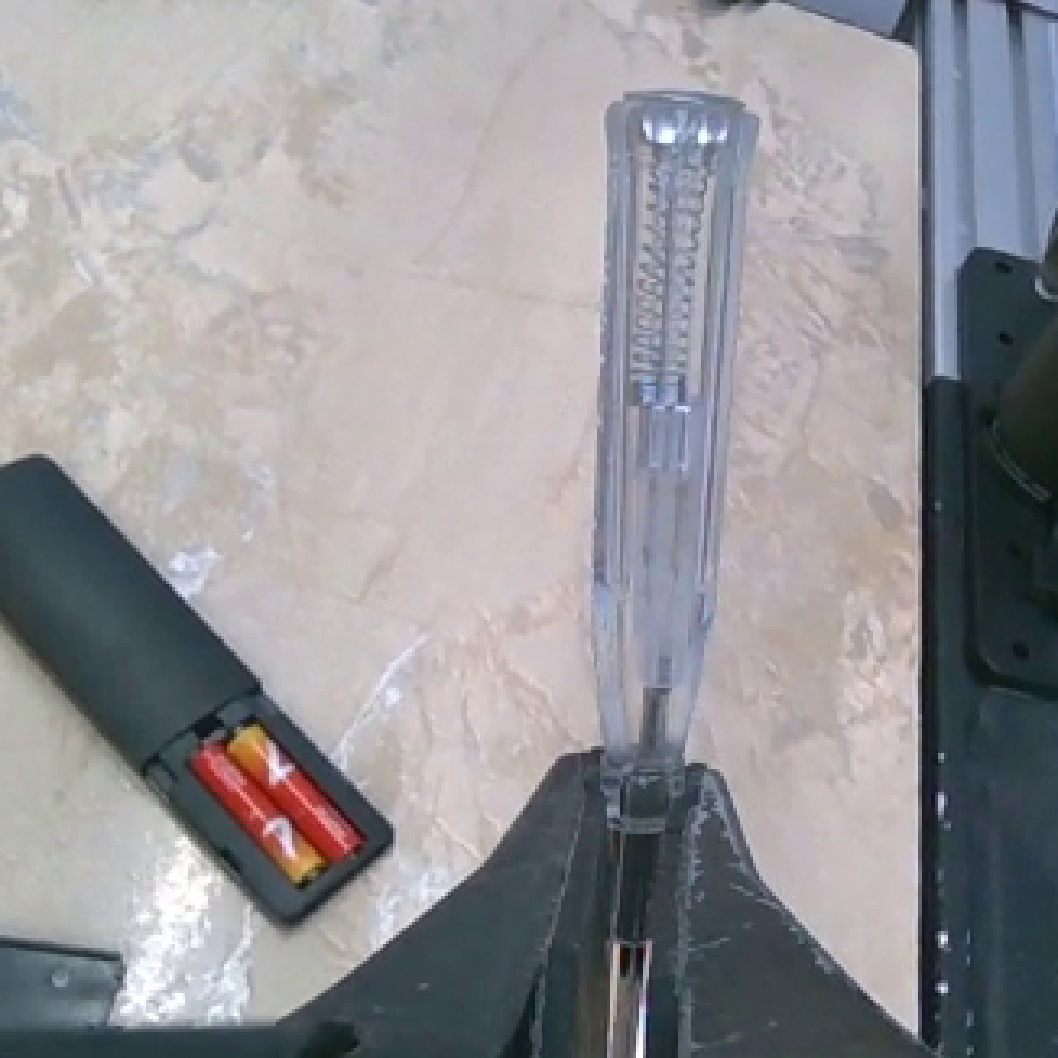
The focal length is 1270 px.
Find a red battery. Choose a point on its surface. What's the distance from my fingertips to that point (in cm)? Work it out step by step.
Where the fingertips would meet: at (641, 804), depth ~ 14.8 cm
Red battery: at (254, 748), depth ~ 32.7 cm
Forward = object depth - fingertip depth = 32.7 - 14.8 = 17.9 cm
Right of the fingertips ~ -11.0 cm
Down from the fingertips ~ 1.5 cm
Total distance = sqrt(forward**2 + right**2 + down**2) = sqrt(17.9**2 + (-11.0)**2 + 1.5**2) = 21.1 cm
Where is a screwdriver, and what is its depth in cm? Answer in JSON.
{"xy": [679, 147], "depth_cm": 10.6}
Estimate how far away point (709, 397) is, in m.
0.122
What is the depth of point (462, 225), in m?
0.458
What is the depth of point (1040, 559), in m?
0.434
